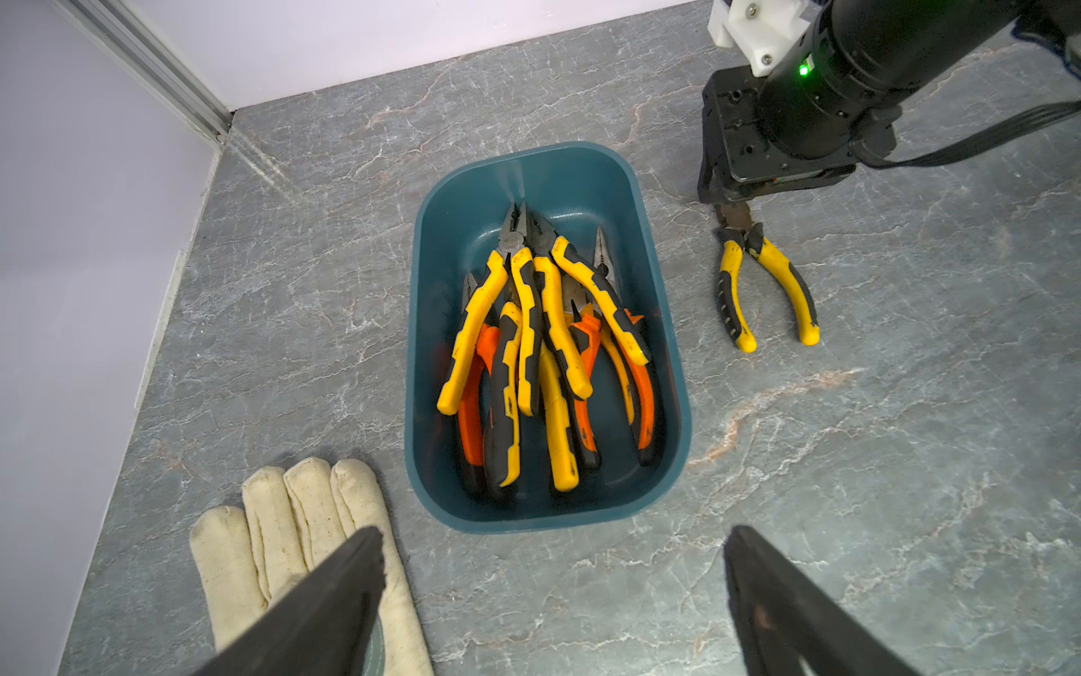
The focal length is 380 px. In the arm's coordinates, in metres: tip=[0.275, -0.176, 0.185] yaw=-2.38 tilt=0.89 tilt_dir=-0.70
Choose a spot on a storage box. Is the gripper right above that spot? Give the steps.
Storage box: at (662, 328)
Where the gripper would land: (573, 529)
Gap right in the picture ≈ 0.055 m
Gap up in the picture ≈ 0.100 m
Picture right, in the arm's axes = (cos(yaw), sin(yaw)) = (cos(-2.38), sin(-2.38)) = (-0.724, -0.690)
Picture up, in the arm's axes = (-sin(yaw), cos(yaw)) = (0.690, -0.724)
Move = gap right * picture right + gap up * picture up = 0.055 * (-0.724, -0.690) + 0.100 * (0.690, -0.724) = (0.029, -0.110) m
New position = tip + move = (0.275, -0.176) + (0.029, -0.110) = (0.304, -0.286) m
Distance to move = sqrt(0.029^2 + (-0.110)^2) = 0.114 m
Lined up (within 0.02 m)? 0.114 >= 0.02, so no
